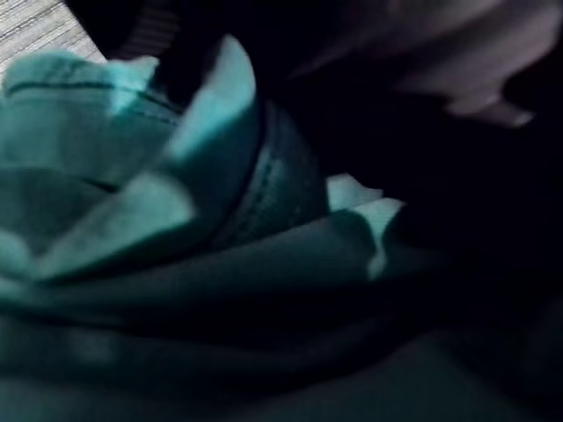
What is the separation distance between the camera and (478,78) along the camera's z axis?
0.170ft

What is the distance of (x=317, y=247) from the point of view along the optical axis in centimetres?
6.0

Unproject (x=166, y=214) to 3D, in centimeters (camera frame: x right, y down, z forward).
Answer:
(-2.5, -0.1, 5.5)

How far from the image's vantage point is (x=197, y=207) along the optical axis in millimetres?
57

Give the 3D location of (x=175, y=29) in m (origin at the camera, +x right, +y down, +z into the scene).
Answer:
(-0.028, -0.048, 0.067)

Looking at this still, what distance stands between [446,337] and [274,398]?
0.126 feet

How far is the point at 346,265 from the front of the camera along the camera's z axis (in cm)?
6.0

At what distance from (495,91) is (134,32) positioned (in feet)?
0.325

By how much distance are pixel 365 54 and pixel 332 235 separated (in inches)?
1.49

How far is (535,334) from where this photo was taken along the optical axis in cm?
5.4

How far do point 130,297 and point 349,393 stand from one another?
47 millimetres

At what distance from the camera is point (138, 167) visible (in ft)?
0.190

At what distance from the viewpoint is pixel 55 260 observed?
54 millimetres

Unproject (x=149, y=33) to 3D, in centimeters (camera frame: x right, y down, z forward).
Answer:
(-4.1, -5.6, 7.9)

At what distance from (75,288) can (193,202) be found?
2.9 cm

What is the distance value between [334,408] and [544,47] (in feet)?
0.283

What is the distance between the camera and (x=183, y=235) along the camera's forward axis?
57 mm

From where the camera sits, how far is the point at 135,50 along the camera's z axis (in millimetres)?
86
